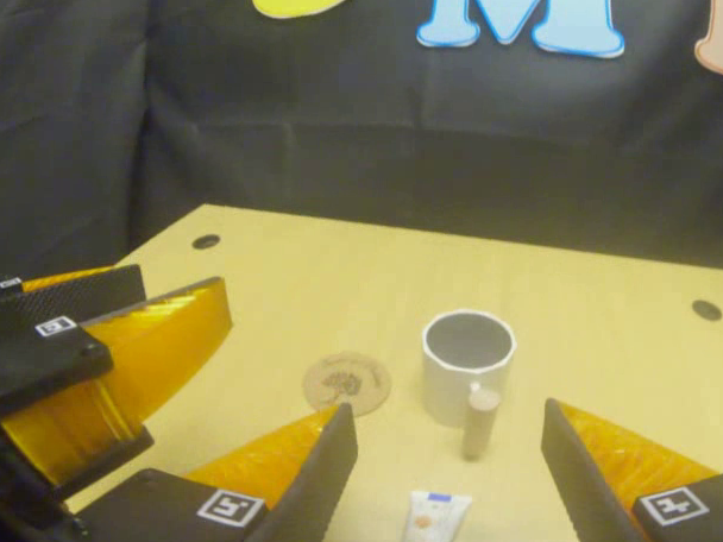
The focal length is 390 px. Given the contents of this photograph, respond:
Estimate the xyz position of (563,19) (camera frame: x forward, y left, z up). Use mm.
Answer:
(380, -267, 425)

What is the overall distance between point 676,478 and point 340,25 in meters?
0.748

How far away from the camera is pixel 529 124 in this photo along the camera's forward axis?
1.632ft

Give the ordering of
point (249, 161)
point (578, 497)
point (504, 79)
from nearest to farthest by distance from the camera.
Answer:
point (578, 497) < point (504, 79) < point (249, 161)

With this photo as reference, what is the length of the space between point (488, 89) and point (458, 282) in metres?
0.341

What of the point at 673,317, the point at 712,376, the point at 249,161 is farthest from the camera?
the point at 249,161

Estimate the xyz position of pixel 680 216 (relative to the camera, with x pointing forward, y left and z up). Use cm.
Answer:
(45.0, -51.3, 9.9)

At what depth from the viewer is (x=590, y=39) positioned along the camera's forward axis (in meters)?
0.378

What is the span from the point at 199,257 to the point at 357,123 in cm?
37.5

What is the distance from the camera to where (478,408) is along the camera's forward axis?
0.212 meters

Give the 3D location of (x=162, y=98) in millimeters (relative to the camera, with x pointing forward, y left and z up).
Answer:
(770, 538, 467)

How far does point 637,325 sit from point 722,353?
12.0cm

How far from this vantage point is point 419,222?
0.673m

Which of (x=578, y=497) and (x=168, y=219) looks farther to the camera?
(x=168, y=219)

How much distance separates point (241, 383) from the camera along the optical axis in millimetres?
330

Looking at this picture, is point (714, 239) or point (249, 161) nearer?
point (714, 239)

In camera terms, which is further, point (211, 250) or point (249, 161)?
point (249, 161)

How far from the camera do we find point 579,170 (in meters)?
0.497

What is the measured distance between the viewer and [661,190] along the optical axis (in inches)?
17.60

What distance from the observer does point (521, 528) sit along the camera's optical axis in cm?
17.7

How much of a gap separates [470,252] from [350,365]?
0.310m

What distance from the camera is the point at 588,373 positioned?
0.994 feet

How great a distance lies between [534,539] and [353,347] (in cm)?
25.8
